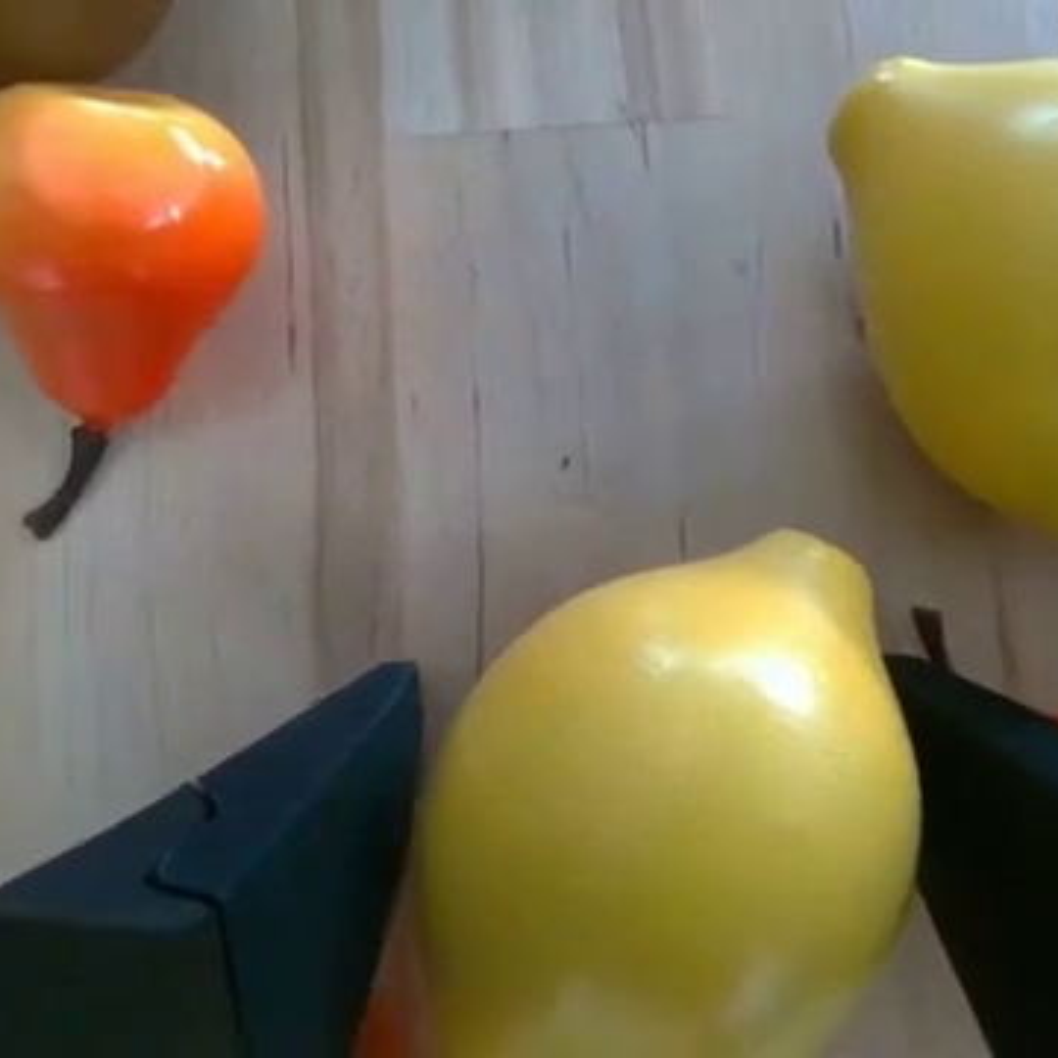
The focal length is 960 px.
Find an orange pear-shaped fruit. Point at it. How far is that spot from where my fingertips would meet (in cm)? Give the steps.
Where the fingertips would meet: at (667, 692), depth ≈ 10.9 cm
Orange pear-shaped fruit: at (98, 218), depth ≈ 8.8 cm
Forward = object depth - fingertip depth = 8.8 - 10.9 = -2.1 cm
Right of the fingertips ≈ -5.5 cm
Down from the fingertips ≈ -4.7 cm
Distance = √(forward² + right² + down²) = √((-2.1)² + (-5.5)² + (-4.7)²) = 7.5 cm
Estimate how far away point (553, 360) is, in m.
0.106
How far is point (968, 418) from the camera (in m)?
0.085
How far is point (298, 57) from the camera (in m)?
0.108
